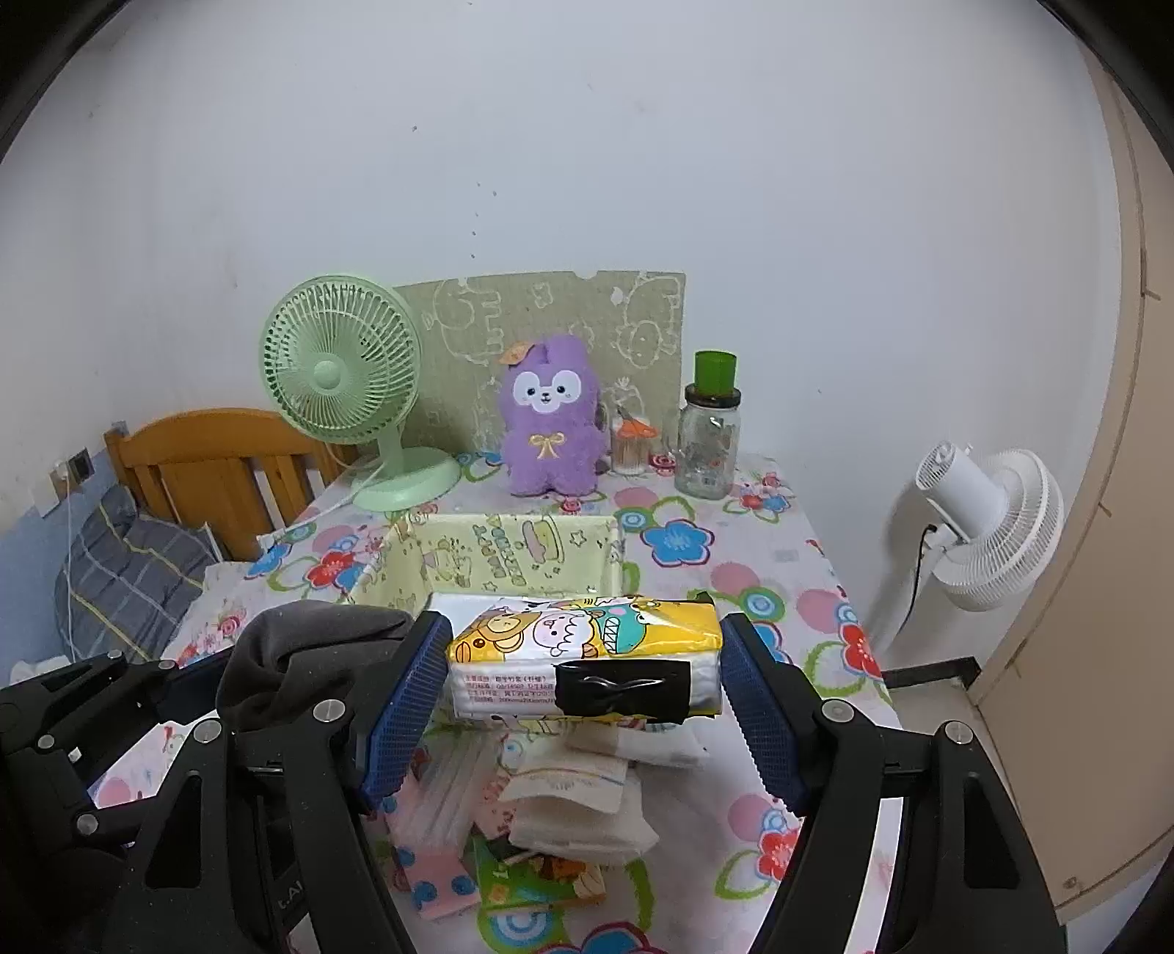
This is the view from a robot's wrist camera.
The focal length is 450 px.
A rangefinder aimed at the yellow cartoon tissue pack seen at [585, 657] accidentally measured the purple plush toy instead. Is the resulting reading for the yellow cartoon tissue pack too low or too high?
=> Too high
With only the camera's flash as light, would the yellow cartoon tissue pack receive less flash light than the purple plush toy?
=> No
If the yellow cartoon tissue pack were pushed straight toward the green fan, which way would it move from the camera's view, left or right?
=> Left
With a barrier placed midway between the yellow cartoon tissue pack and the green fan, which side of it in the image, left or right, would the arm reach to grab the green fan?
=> Left
